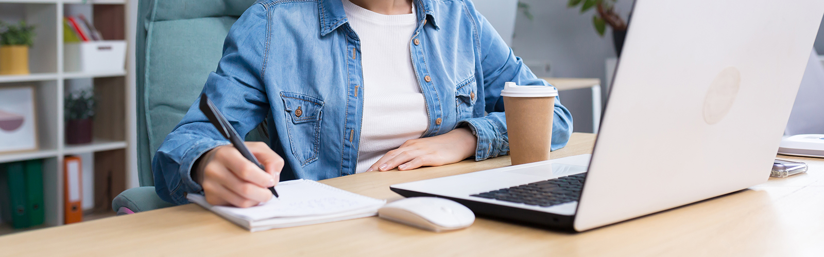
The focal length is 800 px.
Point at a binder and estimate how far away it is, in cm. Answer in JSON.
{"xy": [72, 189], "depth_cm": 315.7}
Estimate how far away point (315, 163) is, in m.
1.430
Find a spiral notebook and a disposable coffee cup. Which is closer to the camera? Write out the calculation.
Spiral notebook: at (296, 206), depth ~ 91.5 cm
Disposable coffee cup: at (529, 121), depth ~ 119.0 cm
Compare the depths: 91.5 < 119.0
Closer: spiral notebook
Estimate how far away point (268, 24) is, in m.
1.379
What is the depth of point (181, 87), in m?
1.568
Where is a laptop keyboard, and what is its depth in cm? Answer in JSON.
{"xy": [542, 191], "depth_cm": 91.2}
